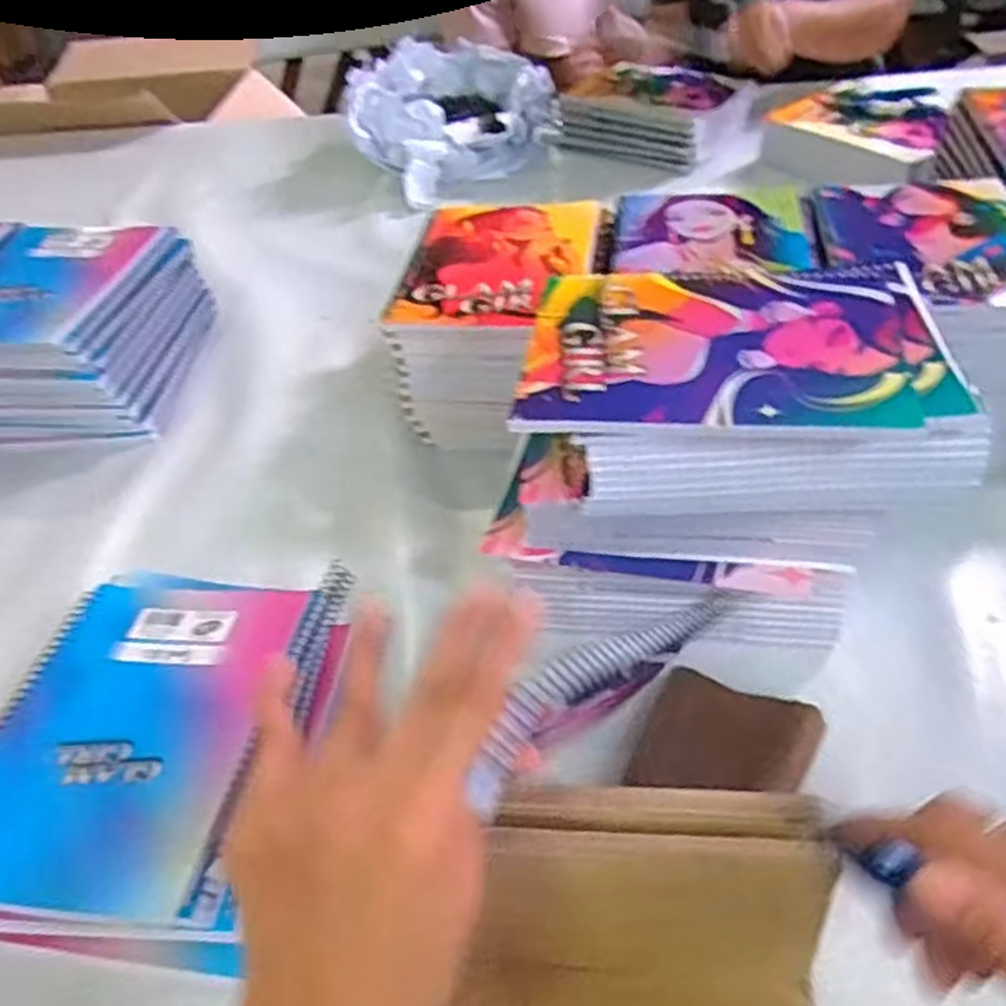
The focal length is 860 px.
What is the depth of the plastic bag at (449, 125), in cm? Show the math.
Edges: (343, 115), (558, 115)
Physical size ≈ 28.3 cm
Size in pixels = 558 - 343 = 215 px
Distance = focal length · physical size / size in pixels = 860 · 28.3 / 215 = 113.2 cm
